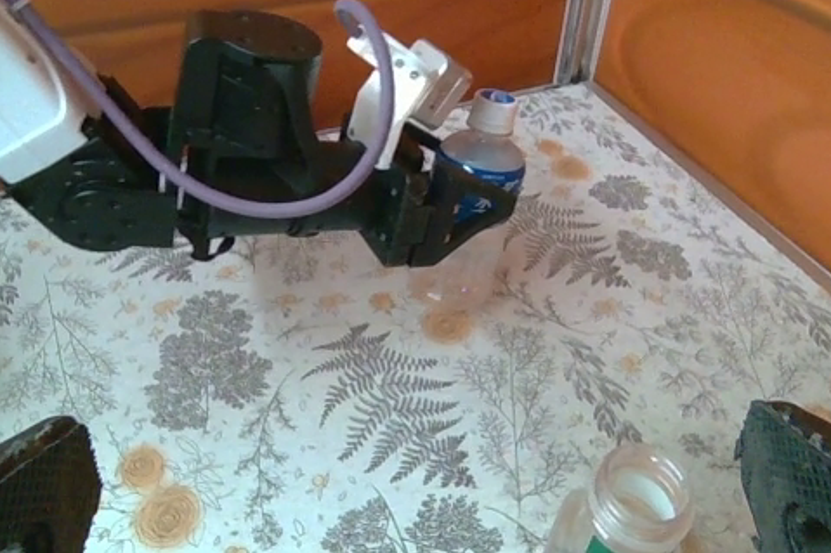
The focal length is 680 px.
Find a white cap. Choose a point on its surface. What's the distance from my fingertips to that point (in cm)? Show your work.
Where the fingertips would meet: pixel (419, 442), depth: about 9.6 cm
White cap: pixel (493, 113), depth: about 44.2 cm
Forward = object depth - fingertip depth = 44.2 - 9.6 = 34.6 cm
Right of the fingertips: about 5.6 cm
Down from the fingertips: about -9.9 cm
Total distance = sqrt(forward^2 + right^2 + down^2) = sqrt(34.6^2 + 5.6^2 + (-9.9)^2) = 36.4 cm
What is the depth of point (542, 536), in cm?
40.7
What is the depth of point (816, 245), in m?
0.63
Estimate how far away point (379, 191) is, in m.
0.40
